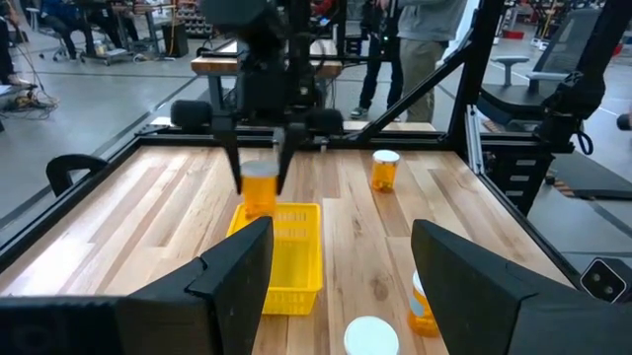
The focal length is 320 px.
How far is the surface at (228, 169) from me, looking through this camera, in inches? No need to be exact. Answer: 25 inches
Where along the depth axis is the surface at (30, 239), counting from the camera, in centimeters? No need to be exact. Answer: 44 centimeters
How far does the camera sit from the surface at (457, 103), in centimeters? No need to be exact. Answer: 70 centimeters
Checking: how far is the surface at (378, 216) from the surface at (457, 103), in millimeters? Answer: 353 millimeters
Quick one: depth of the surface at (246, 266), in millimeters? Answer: 77 millimeters
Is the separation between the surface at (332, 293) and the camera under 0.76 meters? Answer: yep
